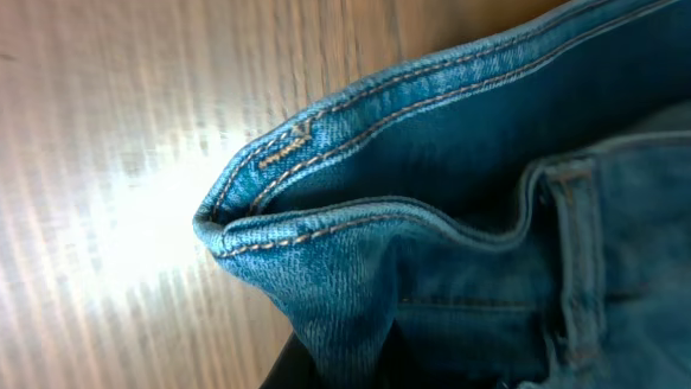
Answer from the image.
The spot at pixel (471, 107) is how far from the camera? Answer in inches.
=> 4.4 inches
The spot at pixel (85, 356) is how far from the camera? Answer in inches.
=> 5.9 inches
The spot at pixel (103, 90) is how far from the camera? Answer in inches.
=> 5.0 inches
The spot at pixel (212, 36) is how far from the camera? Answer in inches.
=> 4.9 inches
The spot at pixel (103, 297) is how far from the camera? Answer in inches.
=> 5.7 inches
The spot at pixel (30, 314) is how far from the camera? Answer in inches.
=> 5.8 inches
